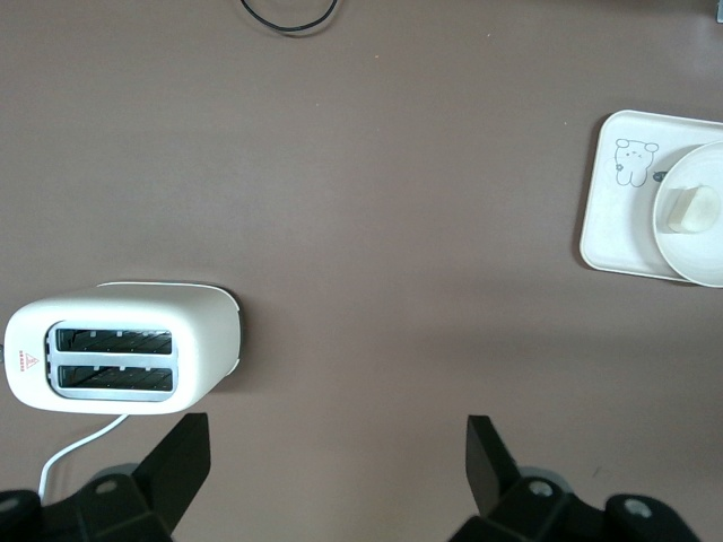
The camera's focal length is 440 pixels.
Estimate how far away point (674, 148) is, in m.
0.605
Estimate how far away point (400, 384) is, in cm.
64.1
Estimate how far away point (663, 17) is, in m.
0.593
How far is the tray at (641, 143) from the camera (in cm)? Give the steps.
Real size ≈ 22.5 cm
Edge pixels: (636, 275), (664, 115)
Size in pixels = √((664 - 636)² + (275 - 115)²) = 162 px
Depth = focal length × real size / size in pixels = 440 × 22.5 / 162 = 61.1 cm
